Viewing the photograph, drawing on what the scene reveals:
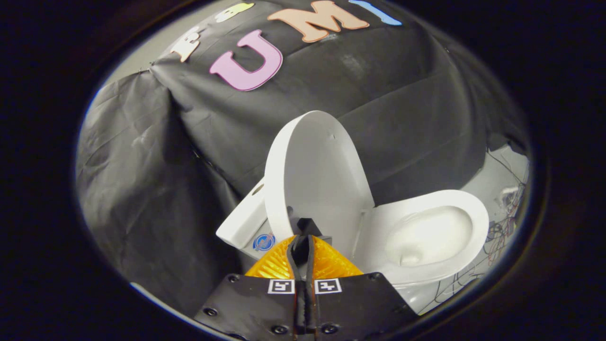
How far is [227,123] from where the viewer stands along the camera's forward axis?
618 millimetres

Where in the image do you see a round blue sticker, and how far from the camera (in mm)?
[264, 242], 272 mm

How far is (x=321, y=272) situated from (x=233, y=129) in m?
0.726

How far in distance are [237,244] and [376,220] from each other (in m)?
0.378

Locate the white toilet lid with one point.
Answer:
[317,170]

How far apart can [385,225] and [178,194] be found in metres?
0.706

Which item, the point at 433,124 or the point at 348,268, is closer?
the point at 348,268

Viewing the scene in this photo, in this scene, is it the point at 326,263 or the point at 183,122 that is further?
the point at 183,122

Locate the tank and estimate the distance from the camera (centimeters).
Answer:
(242,222), 26.2 centimeters

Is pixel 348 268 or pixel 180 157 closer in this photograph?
pixel 348 268

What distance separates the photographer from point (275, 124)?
608 millimetres

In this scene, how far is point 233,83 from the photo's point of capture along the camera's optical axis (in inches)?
20.13

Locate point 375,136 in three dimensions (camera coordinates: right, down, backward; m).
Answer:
(0.284, -0.192, -0.584)

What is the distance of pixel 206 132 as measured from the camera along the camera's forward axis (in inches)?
25.11

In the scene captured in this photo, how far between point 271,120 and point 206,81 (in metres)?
0.454

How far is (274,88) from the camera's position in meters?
0.523

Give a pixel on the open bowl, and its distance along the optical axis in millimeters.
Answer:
(428, 236), 330 millimeters

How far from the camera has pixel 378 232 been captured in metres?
0.380

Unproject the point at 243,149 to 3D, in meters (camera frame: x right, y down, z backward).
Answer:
(-0.297, -0.144, -0.674)

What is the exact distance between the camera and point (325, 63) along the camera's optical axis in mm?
436

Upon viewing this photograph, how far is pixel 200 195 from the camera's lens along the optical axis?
0.525 metres
